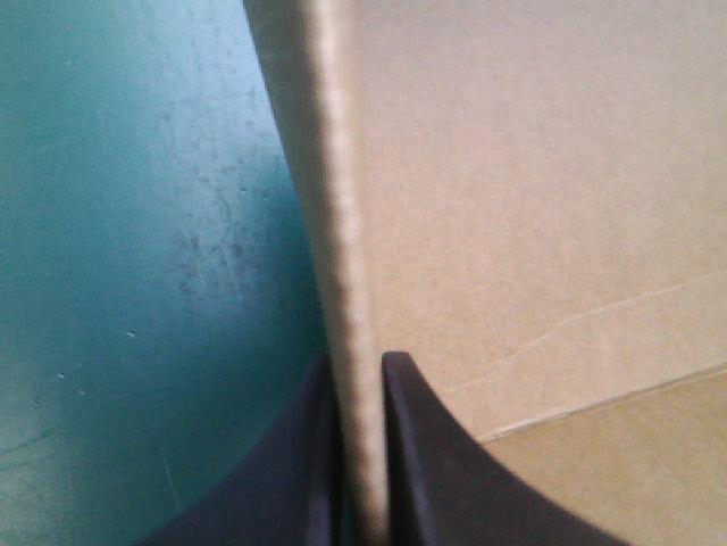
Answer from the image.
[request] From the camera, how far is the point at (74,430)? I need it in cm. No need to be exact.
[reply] 23 cm
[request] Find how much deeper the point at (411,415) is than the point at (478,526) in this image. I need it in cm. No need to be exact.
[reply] 3 cm
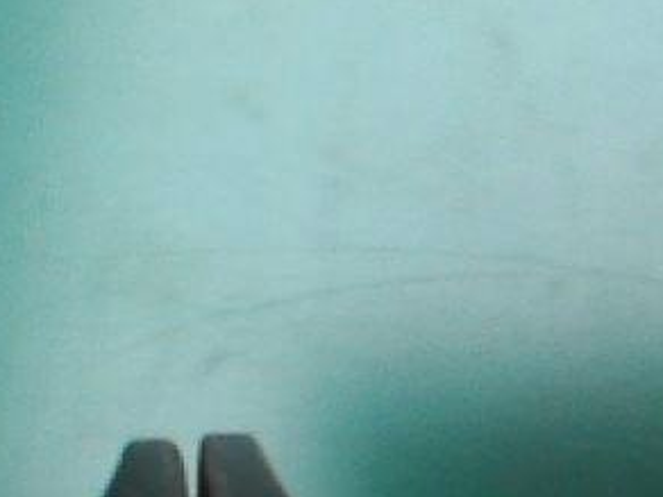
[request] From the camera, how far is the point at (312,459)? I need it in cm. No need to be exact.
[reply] 33 cm
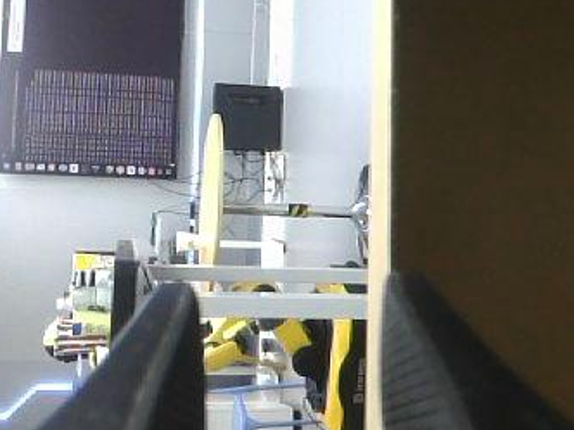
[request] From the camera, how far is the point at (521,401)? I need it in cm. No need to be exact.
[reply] 9 cm
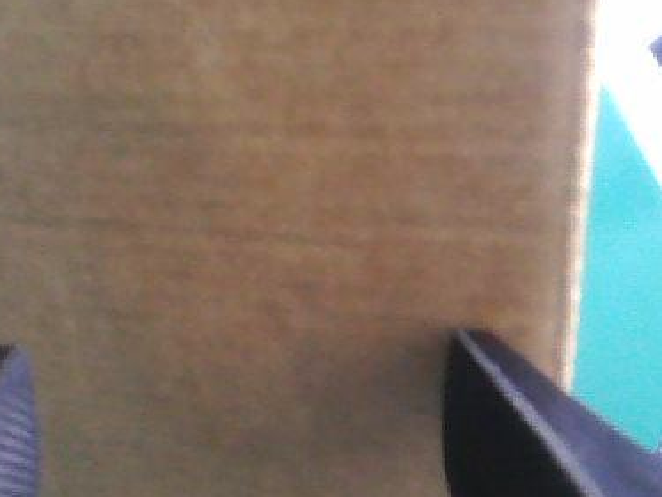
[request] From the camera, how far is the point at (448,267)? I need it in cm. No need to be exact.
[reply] 12 cm
